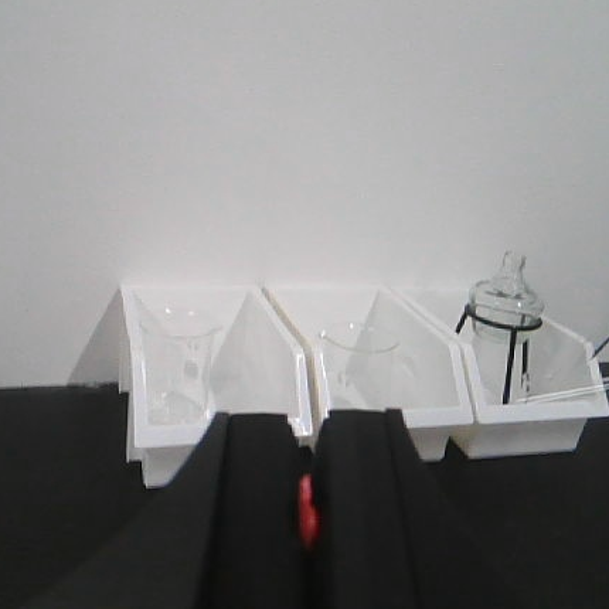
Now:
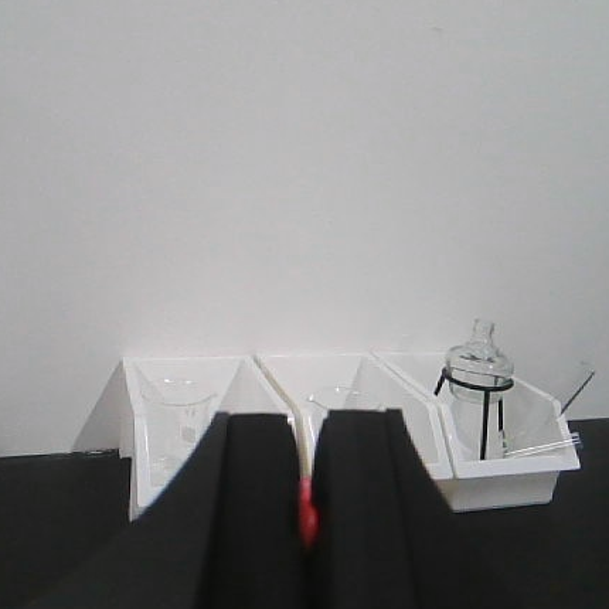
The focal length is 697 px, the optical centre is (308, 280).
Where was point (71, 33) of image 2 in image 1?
out of view
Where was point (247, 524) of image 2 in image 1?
on the gripper
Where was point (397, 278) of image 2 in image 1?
[419, 206]
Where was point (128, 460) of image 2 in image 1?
[125, 396]
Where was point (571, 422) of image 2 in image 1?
[596, 364]
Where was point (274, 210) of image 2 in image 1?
[286, 128]
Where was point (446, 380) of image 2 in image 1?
[469, 317]
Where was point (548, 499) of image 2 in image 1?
[573, 447]
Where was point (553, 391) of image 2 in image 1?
[585, 332]
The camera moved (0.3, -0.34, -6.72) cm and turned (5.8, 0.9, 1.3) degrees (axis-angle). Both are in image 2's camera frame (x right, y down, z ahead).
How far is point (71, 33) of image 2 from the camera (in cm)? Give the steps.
Match in image 1: out of view, so can't triangulate
Depth by eye ≈ 73.2 cm
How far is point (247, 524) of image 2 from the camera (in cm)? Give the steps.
Match in image 1: it moves with the camera, so can't triangulate
Depth by eye ≈ 9.1 cm
